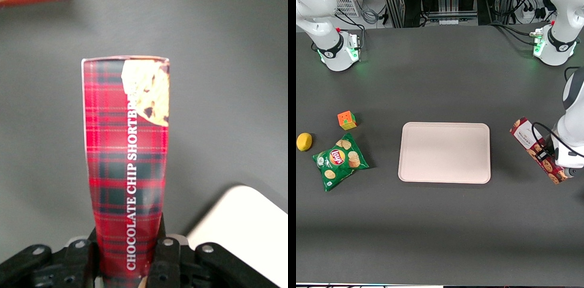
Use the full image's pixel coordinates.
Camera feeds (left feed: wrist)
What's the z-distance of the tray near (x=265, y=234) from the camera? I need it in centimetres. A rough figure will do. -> Roughly 38 cm from the viewpoint.
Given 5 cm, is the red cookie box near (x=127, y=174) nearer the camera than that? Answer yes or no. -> No.
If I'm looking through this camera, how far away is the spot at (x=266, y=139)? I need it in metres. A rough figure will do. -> Its depth is about 0.35 m.
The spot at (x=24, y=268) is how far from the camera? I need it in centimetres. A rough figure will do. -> Approximately 10 cm.
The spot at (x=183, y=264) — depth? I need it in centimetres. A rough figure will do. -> Estimated at 10 cm.
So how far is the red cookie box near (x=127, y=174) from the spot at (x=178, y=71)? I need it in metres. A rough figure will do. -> They're about 0.27 m apart.
